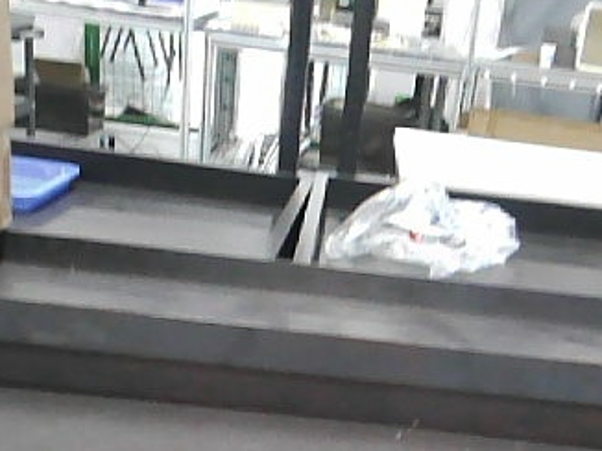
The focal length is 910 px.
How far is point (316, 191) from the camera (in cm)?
160.9
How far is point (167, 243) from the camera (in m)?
1.411
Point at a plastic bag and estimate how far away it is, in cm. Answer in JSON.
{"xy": [410, 224], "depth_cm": 146.6}
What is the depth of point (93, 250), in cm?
100.3
